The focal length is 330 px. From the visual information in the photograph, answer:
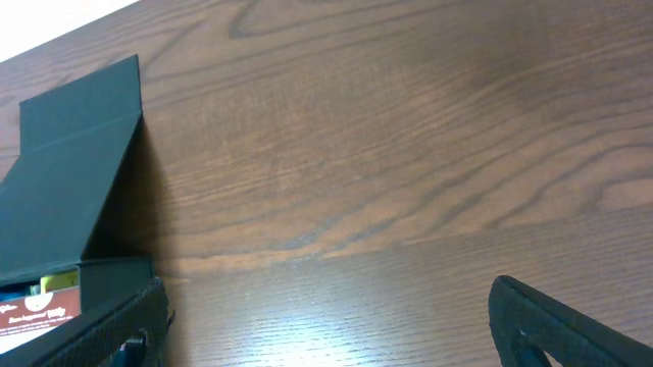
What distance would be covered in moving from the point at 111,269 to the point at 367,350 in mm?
243

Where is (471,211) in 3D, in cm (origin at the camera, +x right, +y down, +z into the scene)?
(12.1, 2.4, 26.9)

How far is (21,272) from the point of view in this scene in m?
0.296

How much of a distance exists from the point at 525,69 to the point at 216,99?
29.6 centimetres

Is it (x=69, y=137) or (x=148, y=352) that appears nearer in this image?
(x=148, y=352)

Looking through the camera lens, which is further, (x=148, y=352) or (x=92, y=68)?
(x=92, y=68)

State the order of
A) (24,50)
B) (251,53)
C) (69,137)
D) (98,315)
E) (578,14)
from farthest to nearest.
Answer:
(24,50) > (69,137) > (251,53) > (578,14) > (98,315)

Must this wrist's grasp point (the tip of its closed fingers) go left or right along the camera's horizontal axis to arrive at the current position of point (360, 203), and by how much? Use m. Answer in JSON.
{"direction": "right", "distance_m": 0.033}

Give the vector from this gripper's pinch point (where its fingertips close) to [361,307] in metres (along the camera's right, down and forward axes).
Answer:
(0.033, 0.073, 0.189)

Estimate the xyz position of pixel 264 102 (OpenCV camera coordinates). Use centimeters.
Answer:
(-6.0, -8.1, 33.9)

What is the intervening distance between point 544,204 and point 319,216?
18.3 cm

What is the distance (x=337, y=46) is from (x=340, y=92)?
4.8 cm

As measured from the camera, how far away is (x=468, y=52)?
0.287 meters

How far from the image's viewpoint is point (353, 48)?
1.047 ft

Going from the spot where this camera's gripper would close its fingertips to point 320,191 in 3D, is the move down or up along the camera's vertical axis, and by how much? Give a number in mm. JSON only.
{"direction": "up", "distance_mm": 26}

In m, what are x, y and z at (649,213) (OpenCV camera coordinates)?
(0.233, 0.023, 0.235)

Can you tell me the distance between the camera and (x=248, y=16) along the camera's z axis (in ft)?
1.182

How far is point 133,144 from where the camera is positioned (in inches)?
15.07

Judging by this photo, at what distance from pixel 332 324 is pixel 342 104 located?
0.201 metres

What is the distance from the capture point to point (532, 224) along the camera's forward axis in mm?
255

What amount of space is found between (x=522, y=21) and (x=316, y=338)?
1.068 ft

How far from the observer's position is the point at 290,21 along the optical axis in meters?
0.344

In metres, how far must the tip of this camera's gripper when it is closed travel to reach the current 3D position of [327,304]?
0.212

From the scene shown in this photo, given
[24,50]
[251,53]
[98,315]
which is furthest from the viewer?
[24,50]

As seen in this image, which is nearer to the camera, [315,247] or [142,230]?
[315,247]

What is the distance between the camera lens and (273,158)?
1.074 feet

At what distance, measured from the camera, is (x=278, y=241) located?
315mm
